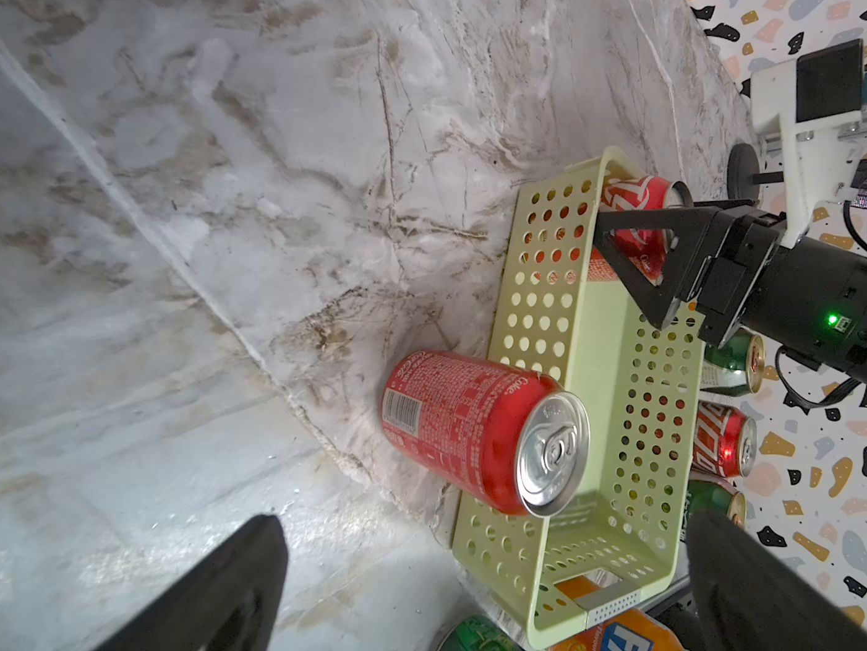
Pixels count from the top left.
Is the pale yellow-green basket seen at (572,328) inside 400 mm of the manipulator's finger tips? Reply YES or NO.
YES
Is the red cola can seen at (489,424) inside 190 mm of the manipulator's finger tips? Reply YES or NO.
YES
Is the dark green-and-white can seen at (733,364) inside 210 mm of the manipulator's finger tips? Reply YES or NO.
NO
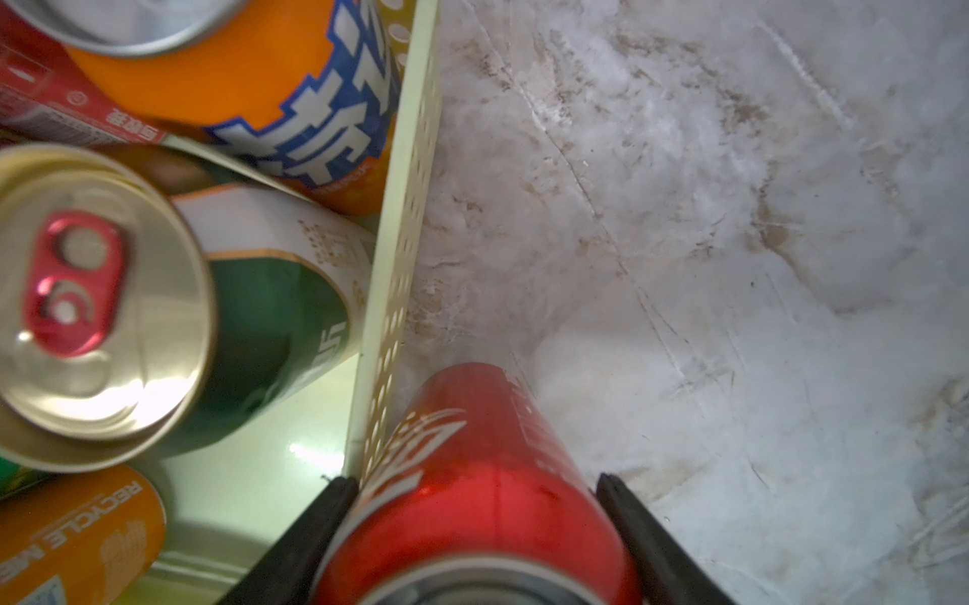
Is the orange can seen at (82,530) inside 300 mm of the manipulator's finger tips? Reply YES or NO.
YES
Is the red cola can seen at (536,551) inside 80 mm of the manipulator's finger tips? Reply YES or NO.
YES
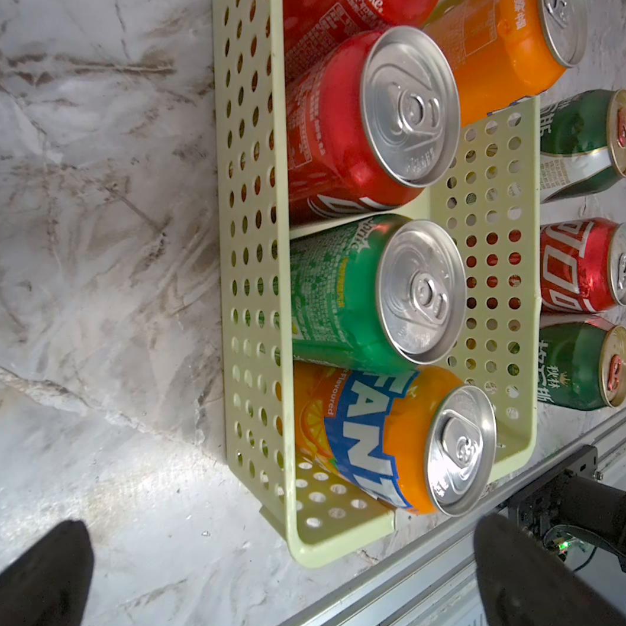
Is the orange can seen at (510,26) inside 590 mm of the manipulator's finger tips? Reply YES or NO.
YES
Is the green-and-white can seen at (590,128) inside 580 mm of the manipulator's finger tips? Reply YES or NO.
YES
